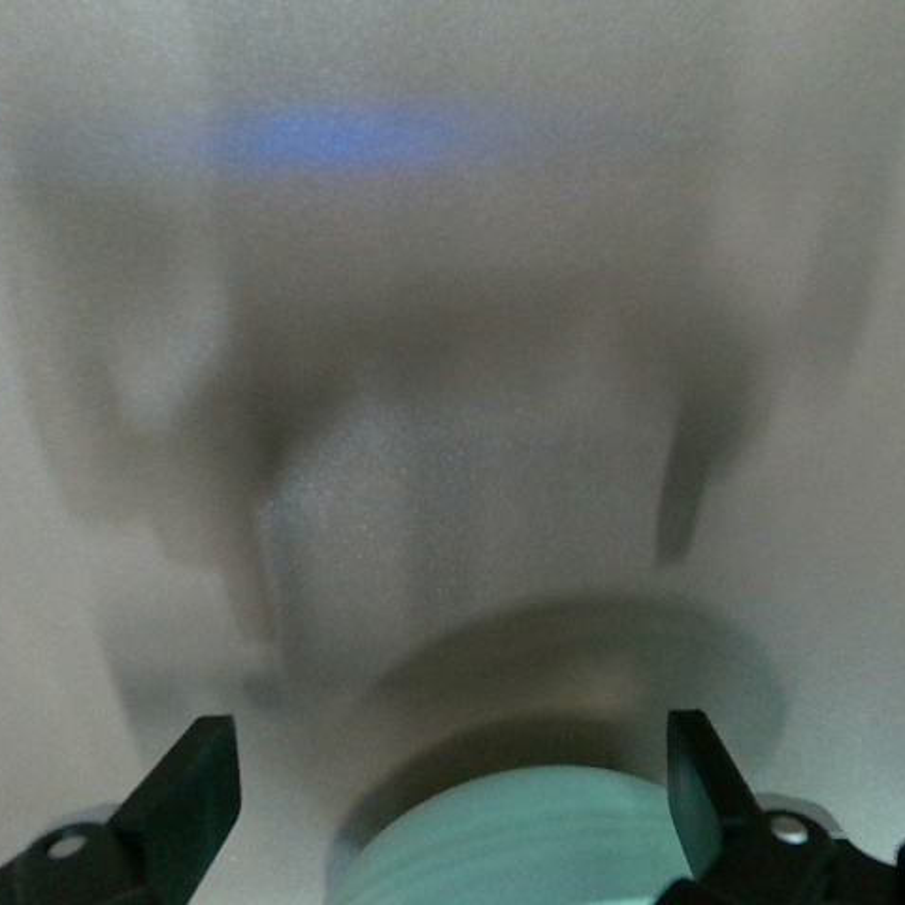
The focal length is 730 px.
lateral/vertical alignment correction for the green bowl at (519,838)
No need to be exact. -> right: 0.01 metres; down: 0.02 metres
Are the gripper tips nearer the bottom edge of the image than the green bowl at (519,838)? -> no
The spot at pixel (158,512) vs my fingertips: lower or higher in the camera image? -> higher
